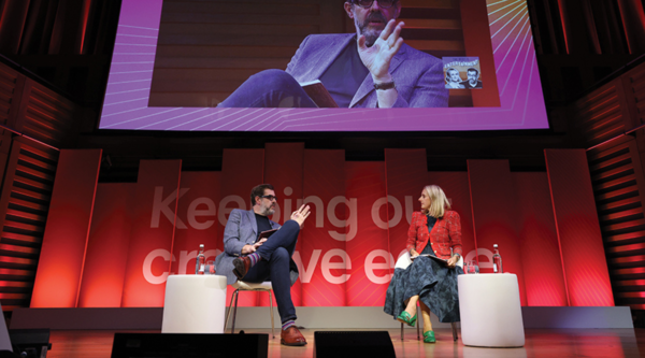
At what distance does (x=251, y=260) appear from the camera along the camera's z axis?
2.42 m

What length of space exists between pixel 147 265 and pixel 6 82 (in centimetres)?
223

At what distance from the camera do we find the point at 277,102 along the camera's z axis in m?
4.43

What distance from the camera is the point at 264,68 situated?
14.9 ft

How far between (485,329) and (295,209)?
255 centimetres

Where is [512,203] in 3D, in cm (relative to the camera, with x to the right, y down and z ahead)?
(207, 27, 443)

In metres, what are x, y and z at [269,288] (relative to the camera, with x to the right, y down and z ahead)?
(-0.37, 0.77, 2.85)

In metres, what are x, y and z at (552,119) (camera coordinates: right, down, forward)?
(2.73, -0.70, 4.84)

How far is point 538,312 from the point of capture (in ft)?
12.3

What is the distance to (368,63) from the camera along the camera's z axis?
4445 mm

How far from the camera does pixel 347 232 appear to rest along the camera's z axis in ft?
14.7

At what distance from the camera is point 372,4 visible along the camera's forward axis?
15.1 ft

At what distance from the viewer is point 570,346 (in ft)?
7.18

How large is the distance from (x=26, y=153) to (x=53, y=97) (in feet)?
2.29

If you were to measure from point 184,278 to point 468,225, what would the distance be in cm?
327

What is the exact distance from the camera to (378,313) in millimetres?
3779

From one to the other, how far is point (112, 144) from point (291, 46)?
242cm

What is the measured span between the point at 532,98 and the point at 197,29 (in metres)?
3.80
